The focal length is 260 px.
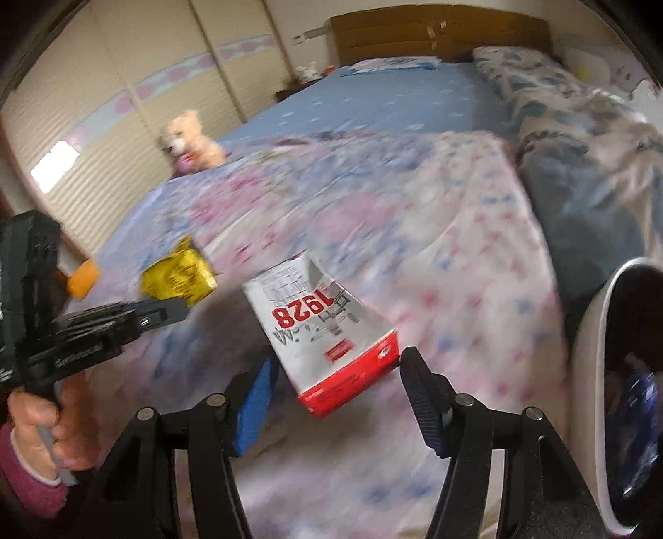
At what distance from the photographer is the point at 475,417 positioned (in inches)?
2.42

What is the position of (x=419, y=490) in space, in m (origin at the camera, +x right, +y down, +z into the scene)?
(0.038, 0.094, 0.083)

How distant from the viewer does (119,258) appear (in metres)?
0.344

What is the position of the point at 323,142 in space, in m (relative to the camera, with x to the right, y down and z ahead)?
(-0.020, -0.212, 0.341)

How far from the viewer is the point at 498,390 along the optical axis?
0.101m

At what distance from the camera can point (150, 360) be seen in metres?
0.173

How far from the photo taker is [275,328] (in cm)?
11.1

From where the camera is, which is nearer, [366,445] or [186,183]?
[366,445]

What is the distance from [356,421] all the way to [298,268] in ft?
0.283

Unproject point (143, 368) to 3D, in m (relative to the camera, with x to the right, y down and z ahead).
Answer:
(-0.172, 0.075, 0.169)

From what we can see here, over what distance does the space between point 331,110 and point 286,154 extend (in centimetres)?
58.4

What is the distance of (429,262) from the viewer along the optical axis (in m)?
0.160

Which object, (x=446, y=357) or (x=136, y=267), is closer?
(x=446, y=357)

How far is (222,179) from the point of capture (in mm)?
370

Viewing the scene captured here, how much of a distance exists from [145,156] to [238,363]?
1626mm

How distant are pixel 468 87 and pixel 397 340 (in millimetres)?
1173

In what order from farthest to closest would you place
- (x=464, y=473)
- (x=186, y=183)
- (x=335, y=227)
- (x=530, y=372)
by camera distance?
(x=186, y=183)
(x=335, y=227)
(x=530, y=372)
(x=464, y=473)

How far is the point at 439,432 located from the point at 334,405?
0.047 meters

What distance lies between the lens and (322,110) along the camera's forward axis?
775mm

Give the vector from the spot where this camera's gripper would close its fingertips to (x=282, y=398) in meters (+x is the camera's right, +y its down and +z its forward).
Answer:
(-0.032, 0.027, 0.001)

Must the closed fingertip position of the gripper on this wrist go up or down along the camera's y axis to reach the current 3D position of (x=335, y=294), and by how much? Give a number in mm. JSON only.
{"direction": "up", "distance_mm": 31}

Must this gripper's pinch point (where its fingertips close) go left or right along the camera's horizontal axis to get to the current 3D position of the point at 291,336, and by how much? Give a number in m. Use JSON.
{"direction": "left", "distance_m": 0.021}

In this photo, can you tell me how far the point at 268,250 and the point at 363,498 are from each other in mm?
194

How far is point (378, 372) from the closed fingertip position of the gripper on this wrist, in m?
0.030

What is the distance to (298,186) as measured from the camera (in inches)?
10.72

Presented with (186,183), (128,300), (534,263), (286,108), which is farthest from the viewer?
(286,108)

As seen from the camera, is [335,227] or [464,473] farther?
[335,227]
